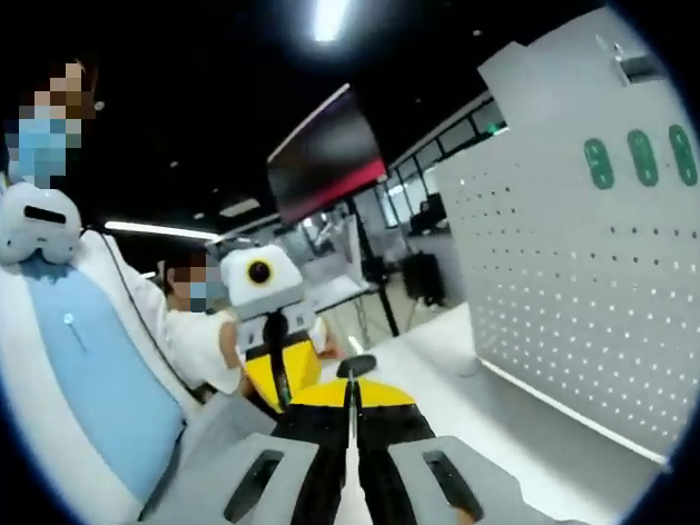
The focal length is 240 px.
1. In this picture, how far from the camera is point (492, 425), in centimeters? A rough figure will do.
It's 23 centimeters away.
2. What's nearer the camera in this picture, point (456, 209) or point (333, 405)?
I'd say point (333, 405).
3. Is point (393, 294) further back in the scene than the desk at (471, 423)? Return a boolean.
True
